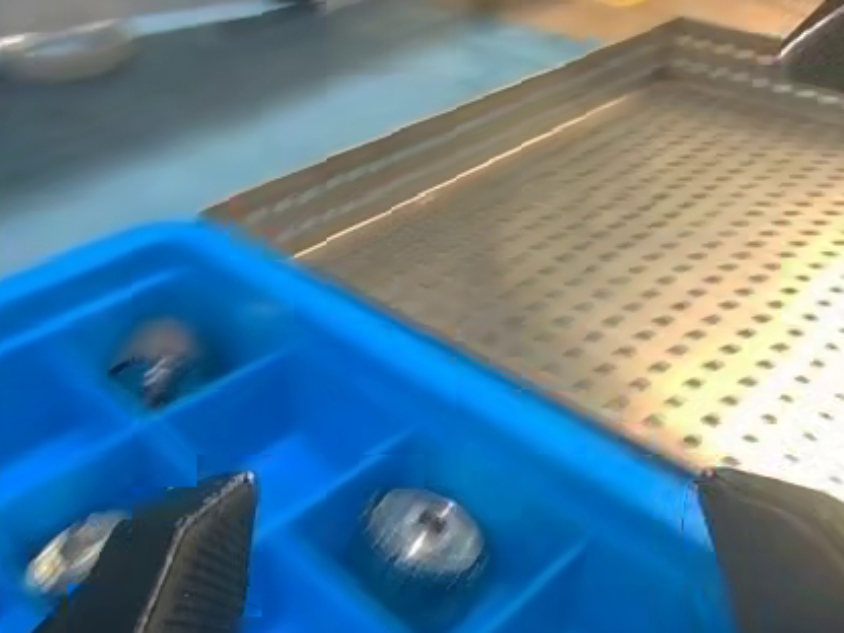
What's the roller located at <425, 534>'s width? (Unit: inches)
Maybe 1.2 in.
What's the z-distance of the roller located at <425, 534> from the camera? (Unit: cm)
The roller located at <425, 534> sits about 20.5 cm away.
